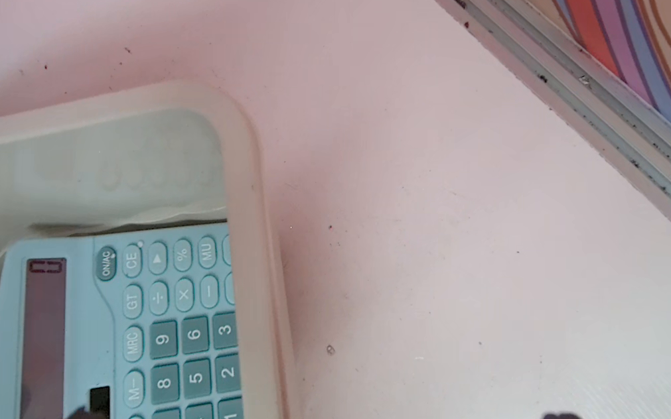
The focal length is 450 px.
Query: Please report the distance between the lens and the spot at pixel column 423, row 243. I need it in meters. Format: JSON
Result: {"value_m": 0.291}
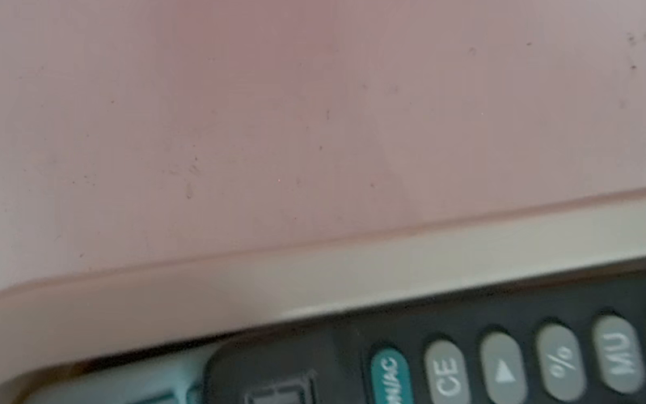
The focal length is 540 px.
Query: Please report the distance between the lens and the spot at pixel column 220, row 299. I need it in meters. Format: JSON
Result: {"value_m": 0.101}
